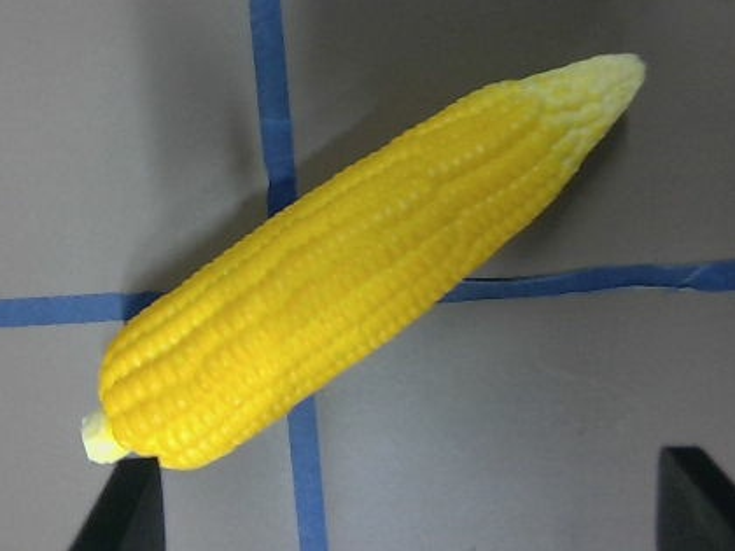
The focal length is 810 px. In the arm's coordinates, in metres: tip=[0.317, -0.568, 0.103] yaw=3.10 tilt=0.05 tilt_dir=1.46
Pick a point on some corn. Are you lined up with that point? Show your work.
Corn: at (361, 256)
Spot straight below the gripper: (387, 343)
Gap right in the picture ≈ -0.006 m
Gap up in the picture ≈ 0.027 m
Picture right, in the arm's axes = (cos(yaw), sin(yaw)) = (cos(3.10), sin(3.10)) = (-0.999, 0.042)
Picture up, in the arm's axes = (-sin(yaw), cos(yaw)) = (-0.042, -0.999)
Move = gap right * picture right + gap up * picture up = -0.006 * (-0.999, 0.042) + 0.027 * (-0.042, -0.999) = (0.005, -0.027) m
New position = tip + move = (0.317, -0.568) + (0.005, -0.027) = (0.322, -0.595) m
Length of the move = sqrt(0.005^2 + (-0.027)^2) = 0.027 m
Lined up (within 0.02 m)? 0.027 >= 0.02, so no
